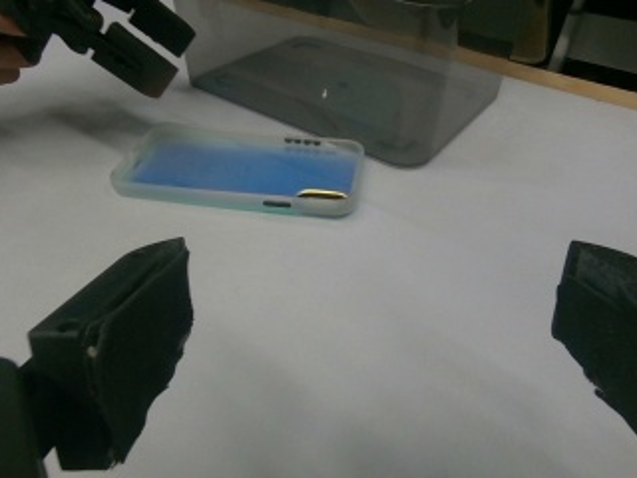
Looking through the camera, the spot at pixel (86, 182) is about 26.9 centimetres away.
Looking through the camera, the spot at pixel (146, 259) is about 7.9 centimetres away.
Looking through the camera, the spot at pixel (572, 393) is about 16.7 centimetres away.
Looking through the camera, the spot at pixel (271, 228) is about 23.8 centimetres away.
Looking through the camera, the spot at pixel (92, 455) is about 6.5 centimetres away.
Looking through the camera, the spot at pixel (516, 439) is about 15.5 centimetres away.
